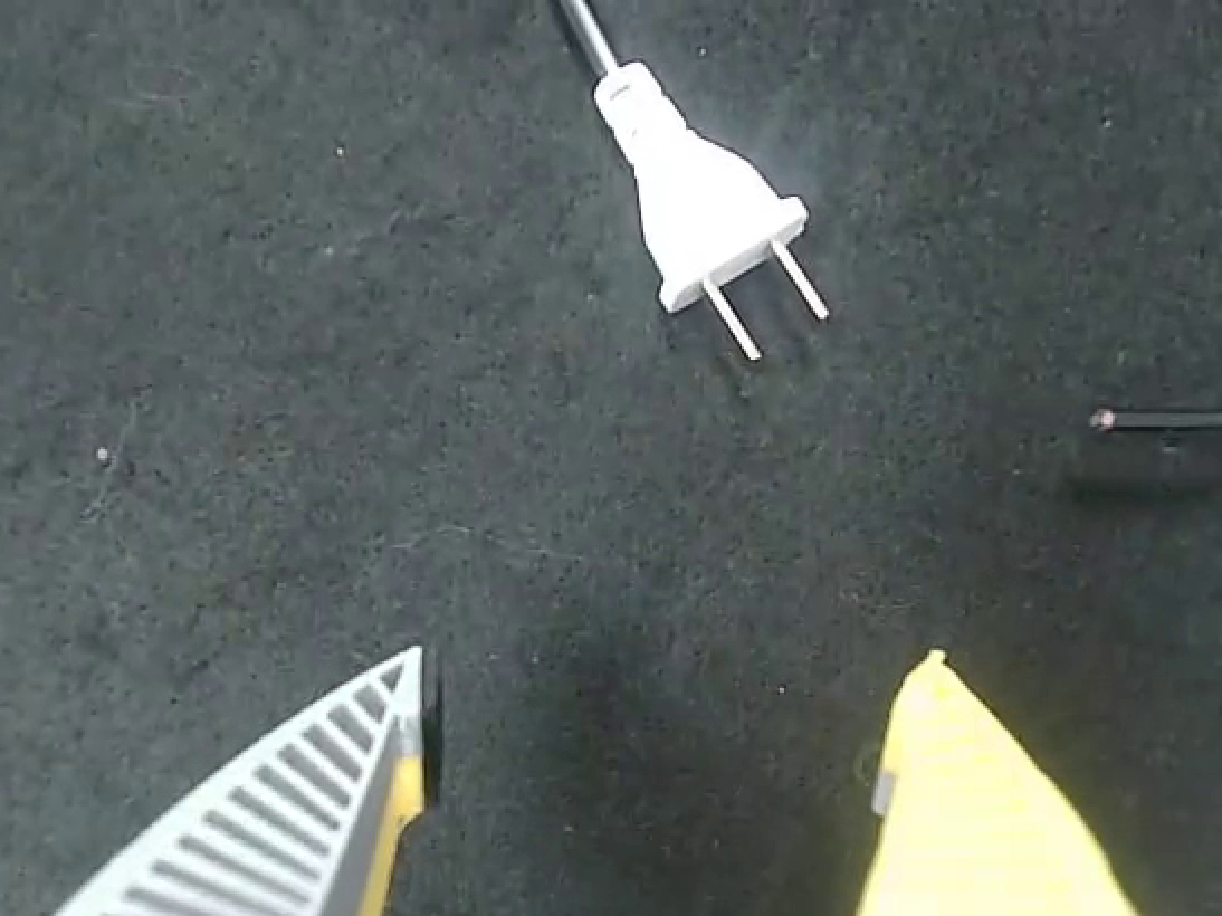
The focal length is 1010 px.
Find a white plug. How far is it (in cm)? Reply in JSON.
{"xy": [715, 222], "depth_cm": 15.8}
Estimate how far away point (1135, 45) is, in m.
0.17
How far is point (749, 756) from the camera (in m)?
0.16
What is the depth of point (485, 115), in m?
0.17
